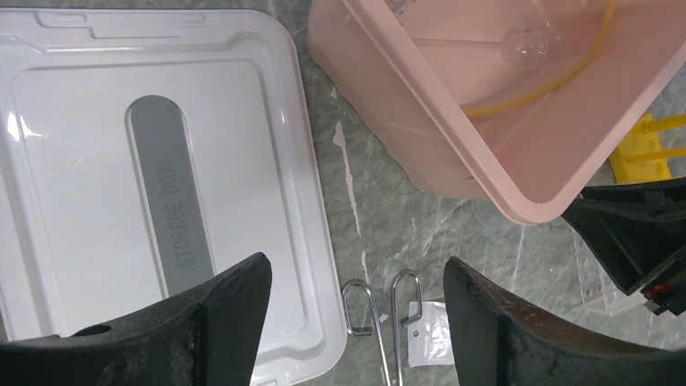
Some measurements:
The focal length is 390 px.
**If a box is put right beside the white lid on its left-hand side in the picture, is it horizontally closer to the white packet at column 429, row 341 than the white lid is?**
No.

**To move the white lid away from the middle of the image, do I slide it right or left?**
Left.

